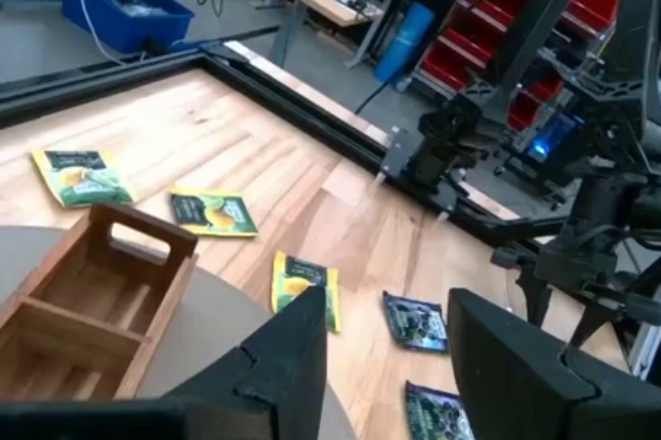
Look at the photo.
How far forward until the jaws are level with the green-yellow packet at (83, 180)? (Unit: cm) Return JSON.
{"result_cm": 29}
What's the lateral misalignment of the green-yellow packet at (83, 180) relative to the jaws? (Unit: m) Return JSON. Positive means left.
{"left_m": 0.23}
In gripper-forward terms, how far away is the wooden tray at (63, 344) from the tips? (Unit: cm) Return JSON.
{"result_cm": 13}
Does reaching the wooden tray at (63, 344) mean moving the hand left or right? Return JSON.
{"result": "left"}
